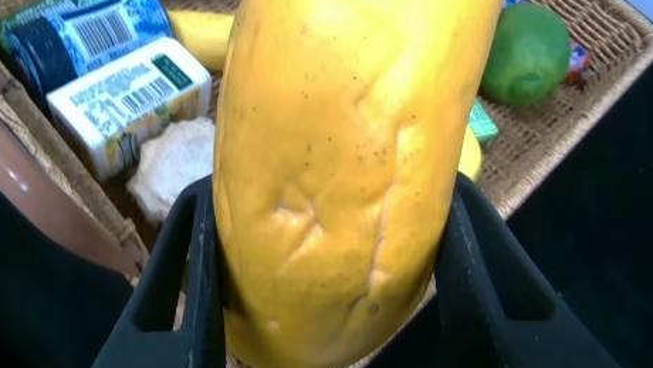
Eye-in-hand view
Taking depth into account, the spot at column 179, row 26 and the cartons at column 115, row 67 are 58 mm apart.
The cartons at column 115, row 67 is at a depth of 236 mm.
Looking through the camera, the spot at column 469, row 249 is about 91 mm away.
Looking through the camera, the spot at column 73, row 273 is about 230 mm away.
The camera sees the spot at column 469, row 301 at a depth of 86 mm.
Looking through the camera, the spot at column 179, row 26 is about 278 mm away.
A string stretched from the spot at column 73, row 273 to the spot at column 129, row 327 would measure 186 mm.
